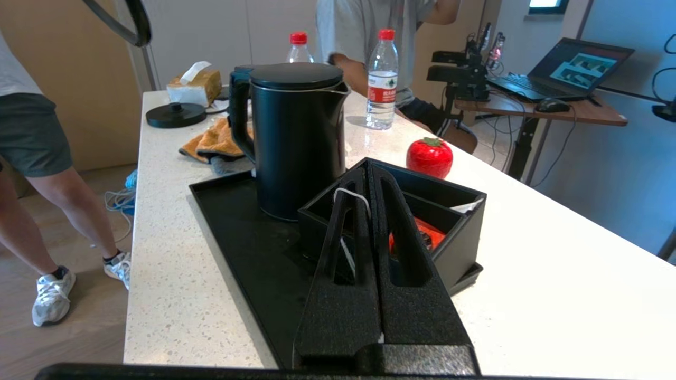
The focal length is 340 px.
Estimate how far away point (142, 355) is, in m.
0.303
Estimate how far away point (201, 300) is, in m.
0.357
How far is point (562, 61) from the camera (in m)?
1.283
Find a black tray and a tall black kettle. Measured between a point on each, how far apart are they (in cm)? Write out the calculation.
Black tray: at (256, 239), depth ≈ 43.8 cm
Tall black kettle: at (299, 91), depth ≈ 38.3 cm
Difference across the image ≈ 18.5 cm
Depth difference = 43.8 - 38.3 = 5.5 cm
Distance = sqrt(difference across the image^2 + depth difference^2) = sqrt(18.5^2 + 5.5^2) = 19.3 cm
